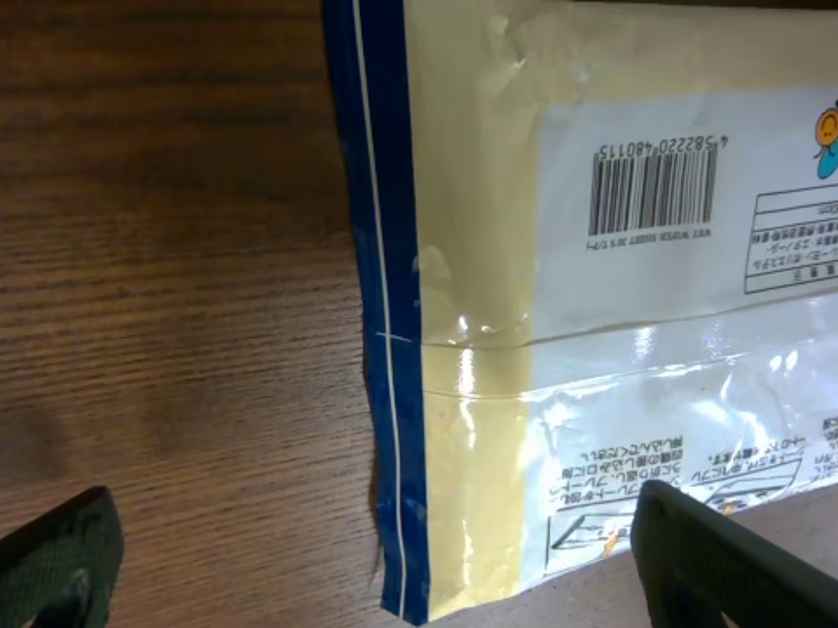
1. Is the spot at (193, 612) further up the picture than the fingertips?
no
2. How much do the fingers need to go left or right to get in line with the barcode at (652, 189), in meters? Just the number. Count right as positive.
0.050
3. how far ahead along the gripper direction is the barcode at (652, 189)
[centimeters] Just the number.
3.0
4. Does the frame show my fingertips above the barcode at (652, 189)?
no
